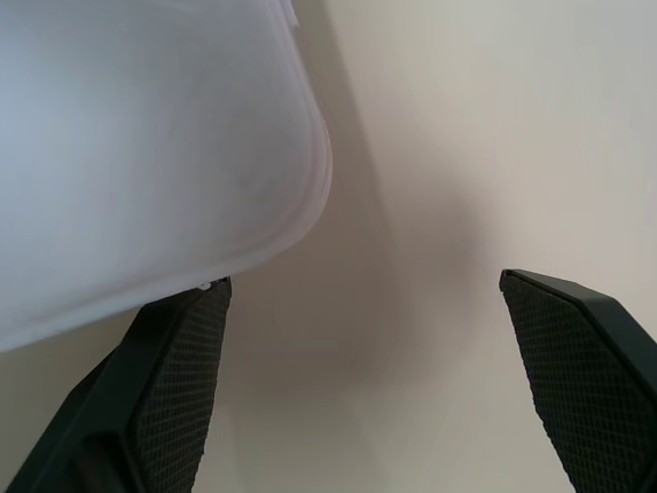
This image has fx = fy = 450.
hey which is further back, the spot at <445, 229> or the spot at <71, 393>
the spot at <445, 229>
hey which is further back, the spot at <531, 345> or the spot at <128, 369>
the spot at <531, 345>
hey which is further back, the spot at <147, 274> or the spot at <381, 110>
the spot at <381, 110>
Please give distance of the spot at <445, 229> from the spot at <531, 345>.
approximately 0.041m
distance the spot at <381, 110> and the spot at <71, 393>
approximately 0.096m
Work out how far the spot at <396, 146> is from the camera's viewpoint.
approximately 0.122m
